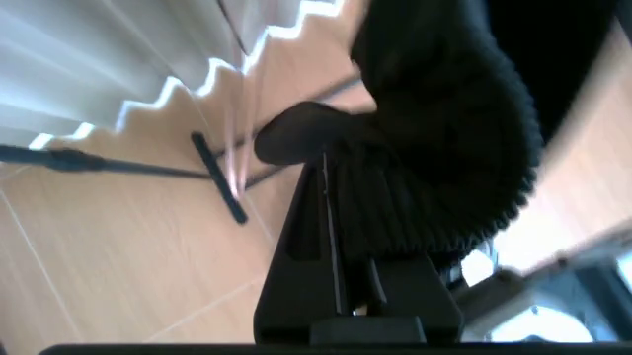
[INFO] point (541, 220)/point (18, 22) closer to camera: Point (18, 22)
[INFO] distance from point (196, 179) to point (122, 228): 0.35 metres
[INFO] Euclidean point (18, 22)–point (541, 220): 1.74 metres
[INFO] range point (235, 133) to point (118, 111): 0.45 metres
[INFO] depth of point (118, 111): 1.25 metres
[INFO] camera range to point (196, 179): 1.28 metres
